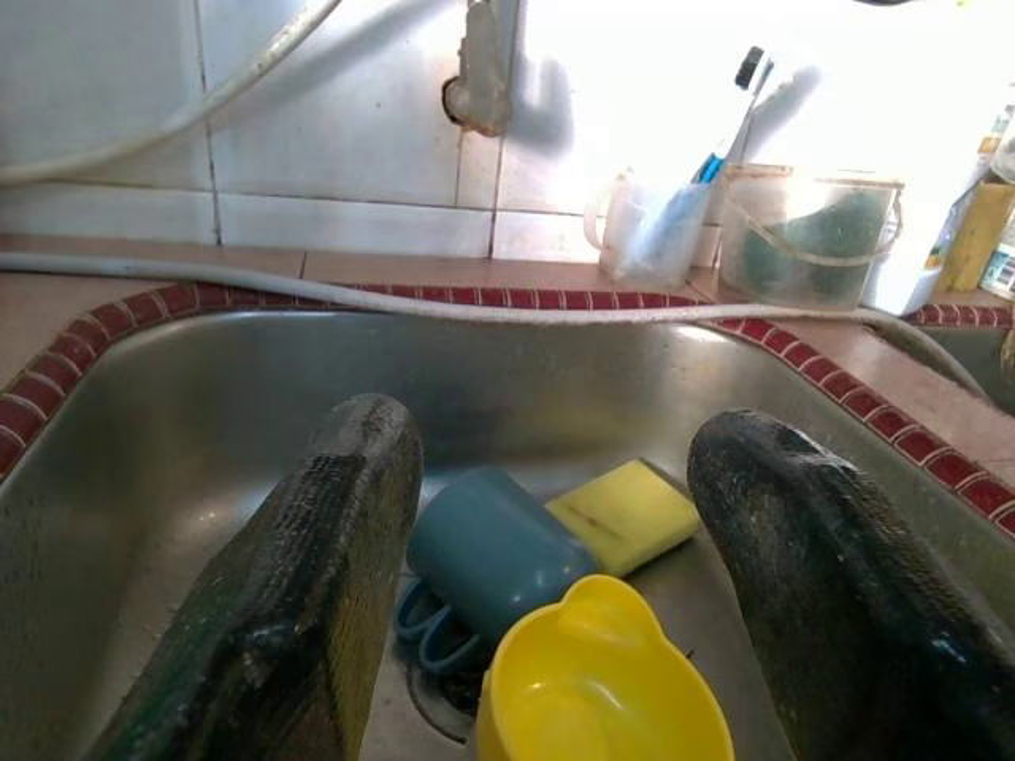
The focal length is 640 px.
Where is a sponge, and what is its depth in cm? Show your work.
Location: (630, 509)
Edges: (602, 476), (651, 560)
Size in the image = sqrt((651 - 602)^2 + (560 - 476)^2) = 97 px
Physical size ≈ 7.0 cm
Distance = focal length * physical size / size in the image = 640 * 7.0 / 97 = 46.2 cm
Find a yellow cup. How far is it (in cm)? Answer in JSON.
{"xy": [593, 682], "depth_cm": 30.4}
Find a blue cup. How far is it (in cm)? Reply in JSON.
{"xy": [490, 546], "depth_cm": 34.7}
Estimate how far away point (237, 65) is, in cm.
38.1
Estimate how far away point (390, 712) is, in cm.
32.1
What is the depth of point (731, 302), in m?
0.447
